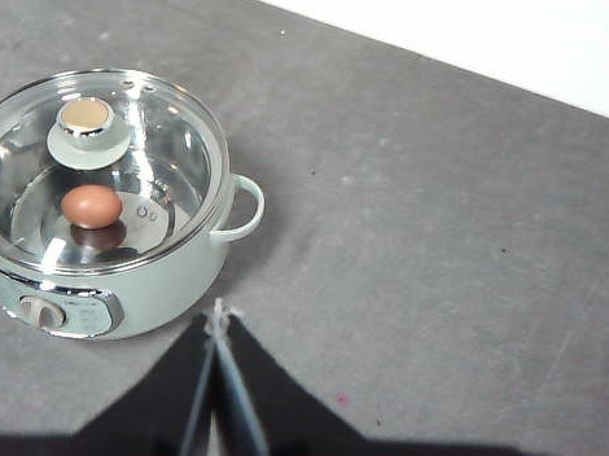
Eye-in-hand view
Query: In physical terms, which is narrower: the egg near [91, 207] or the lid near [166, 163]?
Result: The egg.
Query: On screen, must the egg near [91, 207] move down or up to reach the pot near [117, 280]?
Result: Down.
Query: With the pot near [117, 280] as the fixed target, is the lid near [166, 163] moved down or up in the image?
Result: Down.
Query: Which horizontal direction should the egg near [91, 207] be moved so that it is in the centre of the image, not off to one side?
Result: Right.
